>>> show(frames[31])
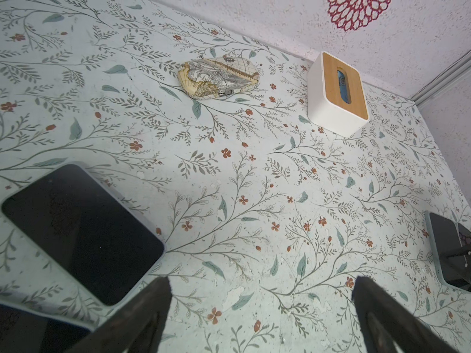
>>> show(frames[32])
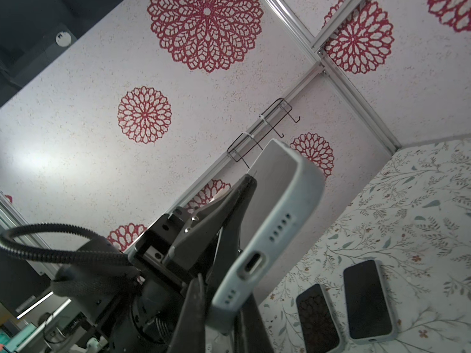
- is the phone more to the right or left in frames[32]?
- Right.
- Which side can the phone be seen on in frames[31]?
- Left.
